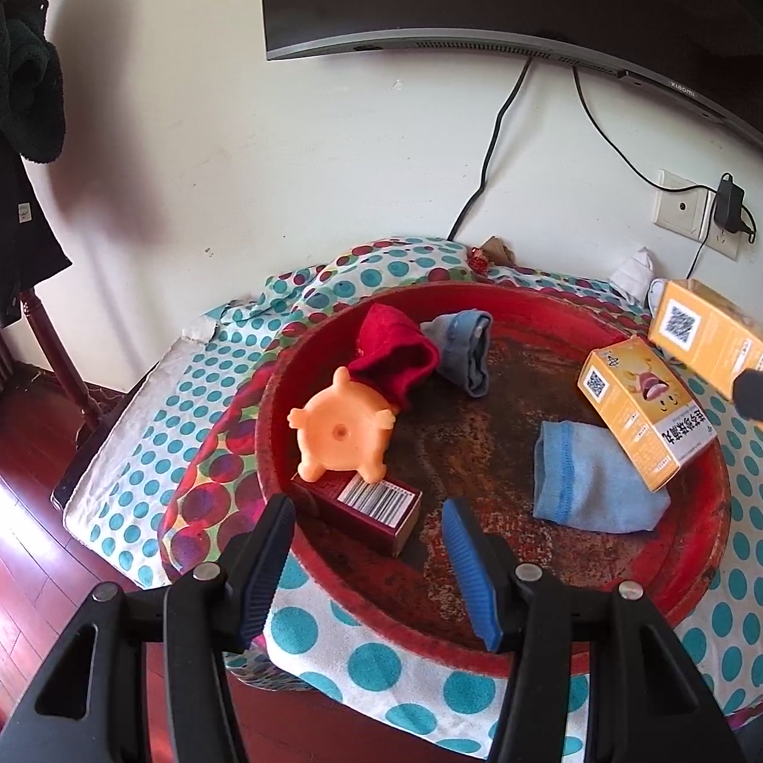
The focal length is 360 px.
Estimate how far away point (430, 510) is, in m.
0.20
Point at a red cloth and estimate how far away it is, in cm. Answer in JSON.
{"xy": [393, 351], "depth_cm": 20.8}
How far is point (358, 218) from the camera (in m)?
0.50
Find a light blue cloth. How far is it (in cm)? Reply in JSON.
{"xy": [584, 480], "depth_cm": 17.7}
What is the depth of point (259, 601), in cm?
7.6
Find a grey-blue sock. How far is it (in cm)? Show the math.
Pixel: (463, 347)
Opposite edges: (453, 384), (457, 313)
Size in the image = sqrt((457 - 453)^2 + (384 - 313)^2) = 71 px
Physical size: about 5.2 cm
Distance = focal length * physical size / size in the image = 360 * 5.2 / 71 = 26.4 cm
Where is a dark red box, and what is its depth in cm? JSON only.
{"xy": [366, 507], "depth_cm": 17.1}
